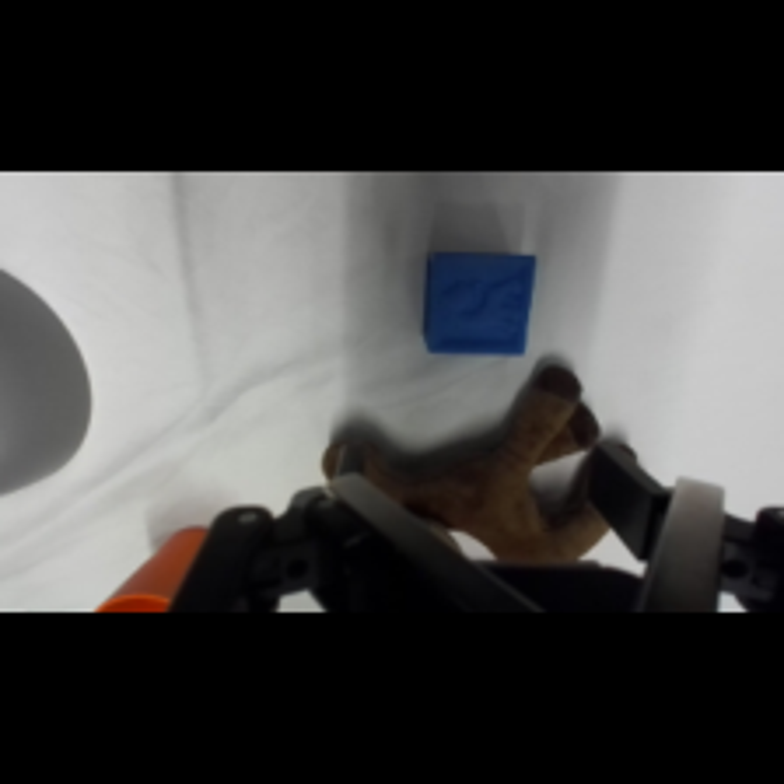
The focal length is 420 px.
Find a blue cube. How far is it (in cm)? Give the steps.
Location: (481, 302)
Edges: (424, 300), (529, 305)
Apparent size = √((529 − 424)² + (305 − 300)²) = 105 px
Physical size ≈ 6.0 cm
Distance = focal length × physical size ÷ apparent size = 420 × 6.0 ÷ 105 = 24.0 cm
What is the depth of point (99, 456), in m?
0.32
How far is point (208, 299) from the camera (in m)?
0.28
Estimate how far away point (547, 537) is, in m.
0.28
